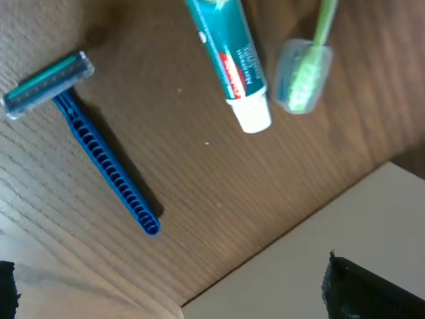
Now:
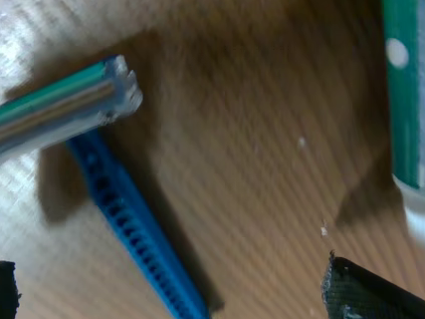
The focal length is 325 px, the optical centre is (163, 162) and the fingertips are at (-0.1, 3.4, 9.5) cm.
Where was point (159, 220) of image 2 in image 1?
[112, 150]
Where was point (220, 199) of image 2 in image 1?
[144, 131]
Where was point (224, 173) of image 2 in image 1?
[143, 115]
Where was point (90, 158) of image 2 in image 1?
[69, 109]
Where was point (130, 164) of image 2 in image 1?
[90, 113]
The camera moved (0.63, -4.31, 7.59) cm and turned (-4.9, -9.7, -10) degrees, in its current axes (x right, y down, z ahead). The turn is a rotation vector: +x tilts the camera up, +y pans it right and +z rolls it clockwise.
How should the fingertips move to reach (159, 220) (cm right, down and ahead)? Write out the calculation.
Same point in image 1: (112, 150)
Lens distortion: small
Corrected for the turn = (112, 150) rotated by (4.9, 9.7, 10) degrees = (172, 118)
Disparity in y = 118 - 220 = -102 px
Pixels from centre = 118 - 162 = -44 px
Depth = (focal length * move down - pixels from centre * move ahead) / disparity = (325 * (-4.31) - (-44) * 7.59) / (-102) = (-1400.75 - (-333.96)) / (-102) = -1066.79 / (-102) = 10.5 cm
Right of the camera = (x - centre x) * depth / focal length = (159 - 163) * 10.5 / 325 = -0.1 cm
Down from the camera = (y - centre y) * depth / focal length = (220 - 162) * 10.5 / 325 = 1.9 cm
Offset = (right, down, depth) - fingertips = (-0.1, 1.9, 10.5) - (-0.1, 3.4, 9.5) = (0.0, -1.5, 1.0) cm
Between the fingers? no
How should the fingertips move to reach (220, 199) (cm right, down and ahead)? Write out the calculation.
Same point in image 1: (144, 131)
Lens distortion: small
Corrected for the turn = (144, 131) rotated by (4.9, 9.7, 10) degrees = (207, 104)
Disparity in y = 104 - 199 = -95 px
Pixels from centre = 104 - 162 = -58 px
Depth = (focal length * move down - pixels from centre * move ahead) / disparity = (325 * (-4.31) - (-58) * 7.59) / (-95) = (-1400.75 - (-440.22)) / (-95) = -960.53 / (-95) = 10.1 cm
Right of the camera = (x - centre x) * depth / focal length = (220 - 163) * 10.1 / 325 = 1.8 cm
Down from the camera = (y - centre y) * depth / focal length = (199 - 162) * 10.1 / 325 = 1.1 cm
Offset = (right, down, depth) - fingertips = (1.8, 1.1, 10.1) - (-0.1, 3.4, 9.5) = (1.9, -2.3, 0.6) cm
Between the fingers? maybe
